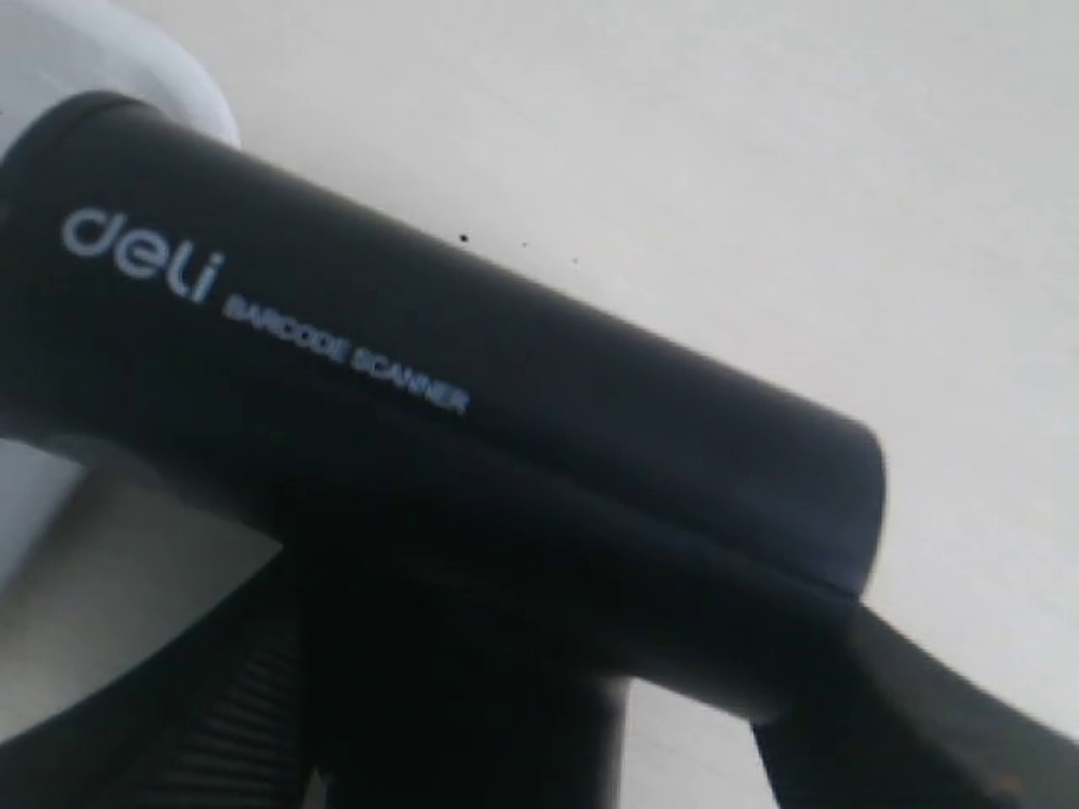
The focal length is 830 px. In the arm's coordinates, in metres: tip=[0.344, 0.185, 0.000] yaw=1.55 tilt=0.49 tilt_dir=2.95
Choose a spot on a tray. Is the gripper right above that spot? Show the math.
Tray: pixel (150, 53)
Where the gripper would land: (548, 605)
Error right in the image ~ -0.067 m
Error up in the image ~ 0.089 m
Image right, in the arm's axes = (cos(yaw), sin(yaw)) = (cos(1.55), sin(1.55)) = (0.021, 1.000)
Image up, in the arm's axes = (-sin(yaw), cos(yaw)) = (-1.000, 0.021)
Move = error right * image right + error up * image up = -0.067 * (0.021, 1.000) + 0.089 * (-1.000, 0.021) = (-0.090, -0.065) m
Target = tip + move = (0.344, 0.185) + (-0.090, -0.065) = (0.254, 0.120) m
Length of the move = sqrt((-0.090)**2 + (-0.065)**2) = 0.111 m
Lined up (within 0.02 m)? 0.111 >= 0.02, so no
